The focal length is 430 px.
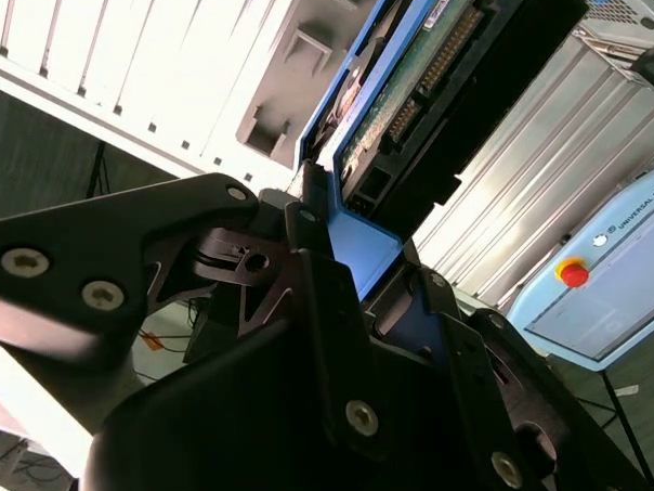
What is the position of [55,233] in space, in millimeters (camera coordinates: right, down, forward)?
(-47, -2, 72)

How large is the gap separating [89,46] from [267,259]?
0.44 m

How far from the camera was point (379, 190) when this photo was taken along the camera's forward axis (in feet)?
0.43

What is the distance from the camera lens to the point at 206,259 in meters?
0.10

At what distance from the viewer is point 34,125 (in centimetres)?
122.2

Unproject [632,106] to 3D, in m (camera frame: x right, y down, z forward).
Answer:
(0.335, -0.152, 0.469)

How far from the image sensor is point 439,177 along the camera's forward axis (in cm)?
12.7

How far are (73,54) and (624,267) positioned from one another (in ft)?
2.25

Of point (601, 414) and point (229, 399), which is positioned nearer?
point (229, 399)

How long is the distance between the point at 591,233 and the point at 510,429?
51.1cm

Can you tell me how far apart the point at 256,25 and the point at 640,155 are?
458mm

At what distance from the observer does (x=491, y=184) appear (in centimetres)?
51.7

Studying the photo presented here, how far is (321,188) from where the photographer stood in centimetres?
14.5

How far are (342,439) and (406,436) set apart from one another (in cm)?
1.9

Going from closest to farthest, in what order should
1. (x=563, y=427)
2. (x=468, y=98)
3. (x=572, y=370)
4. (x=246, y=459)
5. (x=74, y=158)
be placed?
1. (x=246, y=459)
2. (x=563, y=427)
3. (x=468, y=98)
4. (x=74, y=158)
5. (x=572, y=370)

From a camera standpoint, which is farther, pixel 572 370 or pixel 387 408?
pixel 572 370

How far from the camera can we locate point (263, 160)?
1.625ft

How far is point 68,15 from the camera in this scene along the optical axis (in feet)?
1.34

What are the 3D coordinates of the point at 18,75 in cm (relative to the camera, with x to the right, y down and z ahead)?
(-32.1, -17.7, 43.5)

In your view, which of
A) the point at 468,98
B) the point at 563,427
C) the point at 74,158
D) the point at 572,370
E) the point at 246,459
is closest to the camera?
the point at 246,459

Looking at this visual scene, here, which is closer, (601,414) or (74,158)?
(74,158)

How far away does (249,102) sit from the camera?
456 mm

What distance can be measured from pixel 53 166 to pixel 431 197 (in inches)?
57.94
